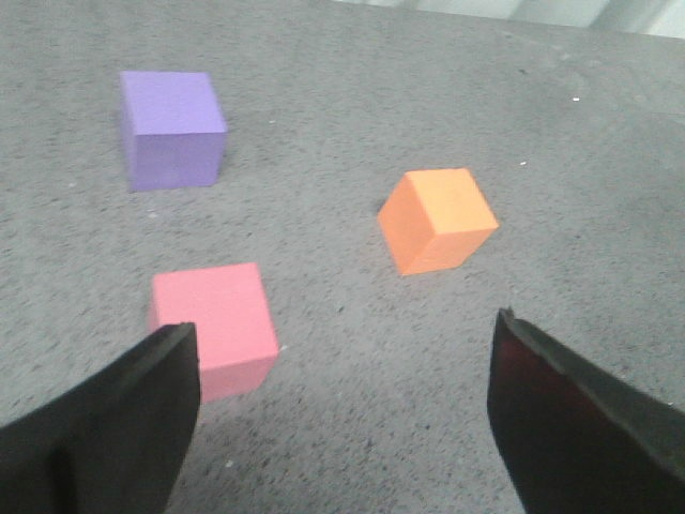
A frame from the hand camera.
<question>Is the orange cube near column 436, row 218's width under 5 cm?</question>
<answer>Nope.</answer>
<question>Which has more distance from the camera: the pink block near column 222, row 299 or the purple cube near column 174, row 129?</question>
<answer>The purple cube.</answer>
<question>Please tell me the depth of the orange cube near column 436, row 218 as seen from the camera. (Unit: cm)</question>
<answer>38.2 cm.</answer>
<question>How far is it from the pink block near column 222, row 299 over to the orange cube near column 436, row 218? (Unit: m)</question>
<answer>0.168 m.</answer>
